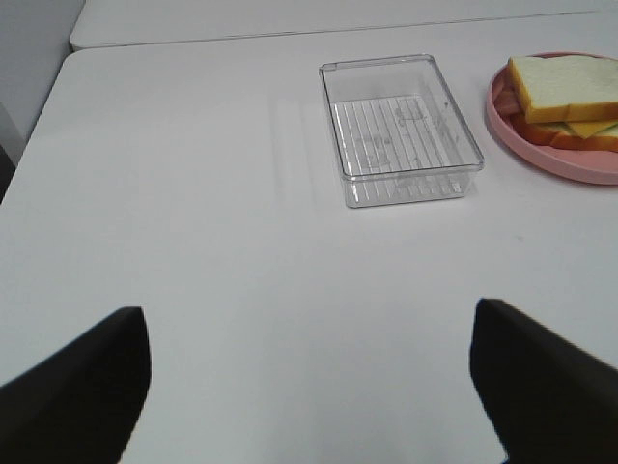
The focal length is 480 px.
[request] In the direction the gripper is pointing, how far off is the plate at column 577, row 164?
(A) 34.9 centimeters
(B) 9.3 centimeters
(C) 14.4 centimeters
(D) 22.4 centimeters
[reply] (A) 34.9 centimeters
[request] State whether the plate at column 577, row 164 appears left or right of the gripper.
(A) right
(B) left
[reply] (A) right
